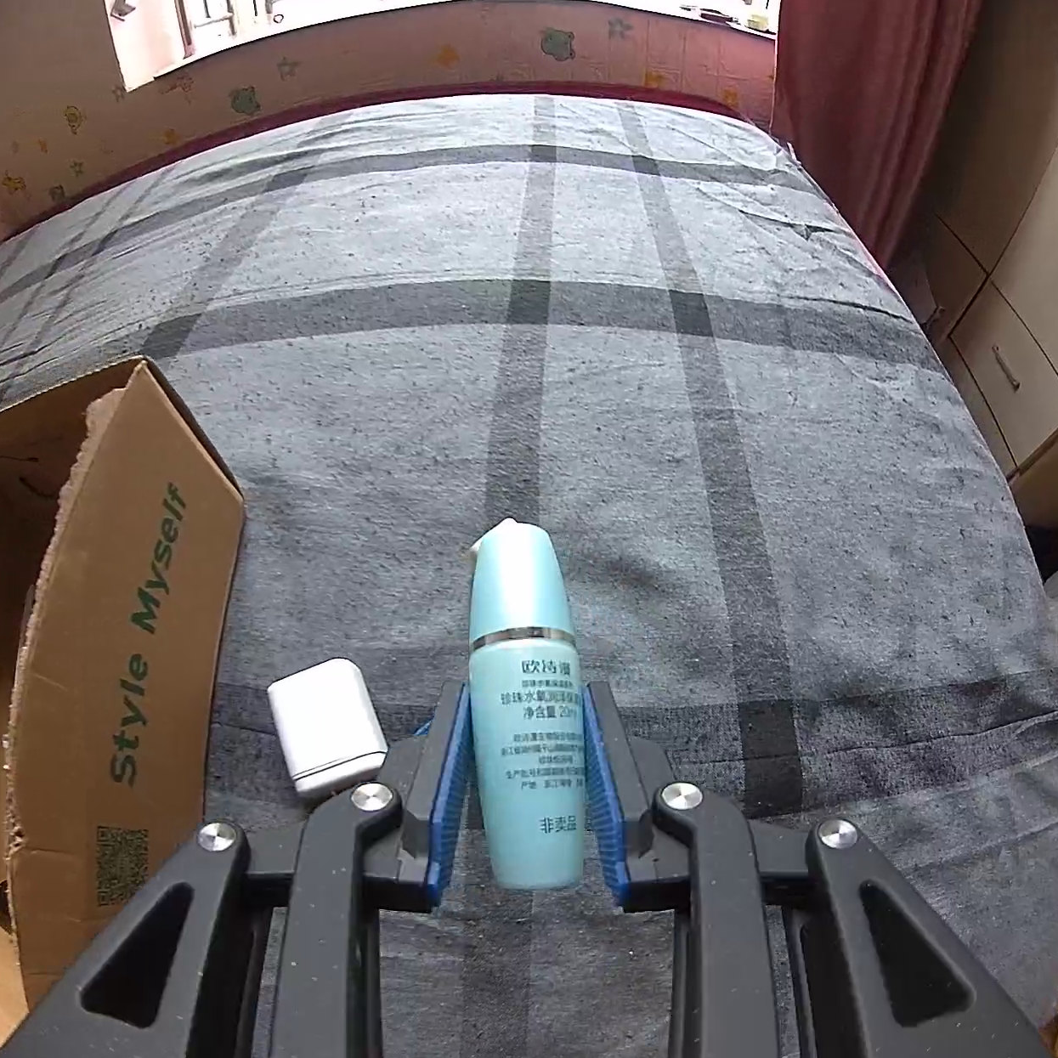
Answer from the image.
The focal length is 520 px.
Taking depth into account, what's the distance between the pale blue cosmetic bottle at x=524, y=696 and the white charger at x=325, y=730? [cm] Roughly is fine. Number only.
12

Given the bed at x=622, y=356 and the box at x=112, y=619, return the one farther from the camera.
bed

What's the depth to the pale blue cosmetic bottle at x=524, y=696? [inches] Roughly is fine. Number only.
4

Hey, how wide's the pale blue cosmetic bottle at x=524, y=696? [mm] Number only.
25

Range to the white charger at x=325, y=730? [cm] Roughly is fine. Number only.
19

